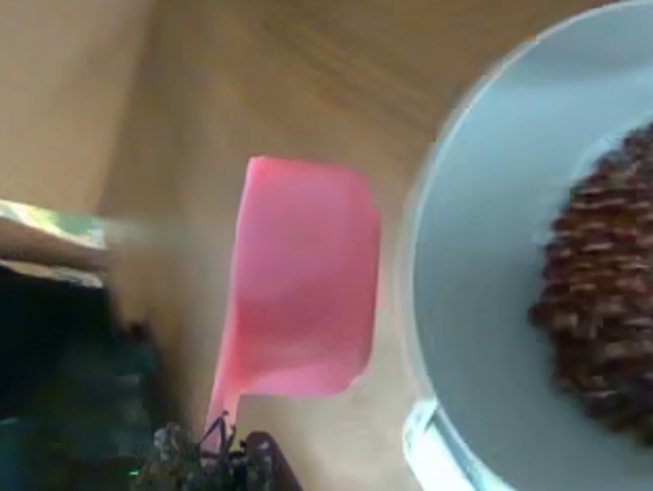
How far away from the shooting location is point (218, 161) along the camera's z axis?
599 mm

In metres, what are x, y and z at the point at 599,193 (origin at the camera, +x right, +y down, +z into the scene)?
(0.080, -0.016, 0.215)

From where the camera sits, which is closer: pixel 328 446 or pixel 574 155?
pixel 574 155

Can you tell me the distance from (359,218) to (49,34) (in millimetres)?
846

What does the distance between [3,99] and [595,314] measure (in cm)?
85.1

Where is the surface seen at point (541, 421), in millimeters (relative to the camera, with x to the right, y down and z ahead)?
(60, 49, 204)

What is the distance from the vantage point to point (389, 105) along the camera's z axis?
0.394m

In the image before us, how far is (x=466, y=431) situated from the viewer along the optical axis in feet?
0.631

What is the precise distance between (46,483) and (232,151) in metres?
0.298

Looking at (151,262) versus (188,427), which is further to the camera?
(151,262)

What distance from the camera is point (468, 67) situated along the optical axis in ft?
1.124

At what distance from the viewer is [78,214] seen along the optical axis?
3.223 ft

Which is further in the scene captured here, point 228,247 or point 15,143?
point 15,143

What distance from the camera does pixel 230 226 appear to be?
1.815ft

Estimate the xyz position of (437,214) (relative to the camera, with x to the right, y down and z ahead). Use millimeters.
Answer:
(34, -10, 220)

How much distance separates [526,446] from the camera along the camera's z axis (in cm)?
19.2

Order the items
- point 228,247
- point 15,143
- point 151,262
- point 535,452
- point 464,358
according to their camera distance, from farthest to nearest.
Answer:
point 15,143
point 151,262
point 228,247
point 464,358
point 535,452

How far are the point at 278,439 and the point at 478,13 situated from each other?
278 mm

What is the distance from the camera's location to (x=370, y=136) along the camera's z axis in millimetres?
405

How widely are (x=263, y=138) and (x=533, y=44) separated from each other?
358 mm

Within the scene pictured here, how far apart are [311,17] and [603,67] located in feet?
1.090

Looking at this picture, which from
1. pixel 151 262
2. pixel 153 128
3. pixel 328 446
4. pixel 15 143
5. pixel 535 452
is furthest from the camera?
pixel 15 143

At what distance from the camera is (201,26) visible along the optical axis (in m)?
0.697
